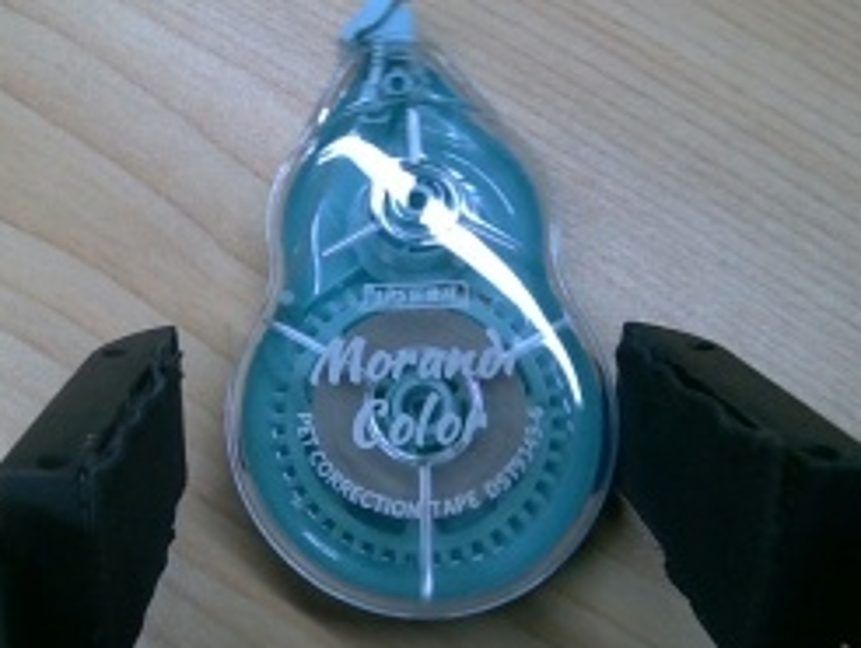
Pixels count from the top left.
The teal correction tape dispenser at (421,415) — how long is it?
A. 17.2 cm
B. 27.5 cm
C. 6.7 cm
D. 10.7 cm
C

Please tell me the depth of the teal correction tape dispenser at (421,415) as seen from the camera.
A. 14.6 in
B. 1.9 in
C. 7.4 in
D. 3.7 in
D

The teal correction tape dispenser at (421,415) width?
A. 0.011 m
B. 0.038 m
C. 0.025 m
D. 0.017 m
B

